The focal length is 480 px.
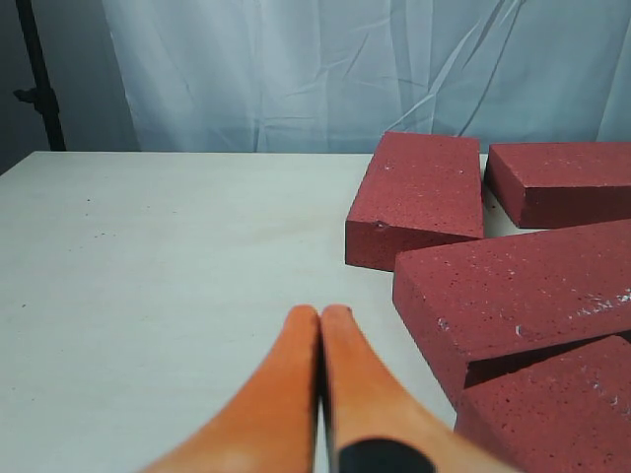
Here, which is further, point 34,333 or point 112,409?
point 34,333

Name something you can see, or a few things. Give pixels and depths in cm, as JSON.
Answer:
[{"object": "dark stand", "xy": [43, 100], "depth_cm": 71.9}, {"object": "skewed bricks", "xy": [418, 197], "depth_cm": 47.5}]

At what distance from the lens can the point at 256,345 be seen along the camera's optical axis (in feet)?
1.219

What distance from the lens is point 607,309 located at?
331 mm

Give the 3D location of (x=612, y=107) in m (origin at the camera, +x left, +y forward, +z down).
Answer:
(-0.423, 0.693, -0.151)

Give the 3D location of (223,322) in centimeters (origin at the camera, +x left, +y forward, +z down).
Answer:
(7.3, 39.3, 8.8)

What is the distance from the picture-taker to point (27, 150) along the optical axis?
2.526 feet

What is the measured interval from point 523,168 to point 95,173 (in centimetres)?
52.4

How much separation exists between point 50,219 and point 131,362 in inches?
10.15

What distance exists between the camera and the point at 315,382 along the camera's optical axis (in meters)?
0.092

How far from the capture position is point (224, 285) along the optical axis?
435 millimetres

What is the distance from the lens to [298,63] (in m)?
0.677

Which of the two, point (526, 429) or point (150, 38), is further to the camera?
point (150, 38)

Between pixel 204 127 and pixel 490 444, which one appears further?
pixel 204 127

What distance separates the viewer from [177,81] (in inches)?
27.33

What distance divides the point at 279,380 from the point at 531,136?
2.386 feet

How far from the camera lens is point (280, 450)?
0.203ft

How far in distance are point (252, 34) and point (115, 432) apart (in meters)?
0.520
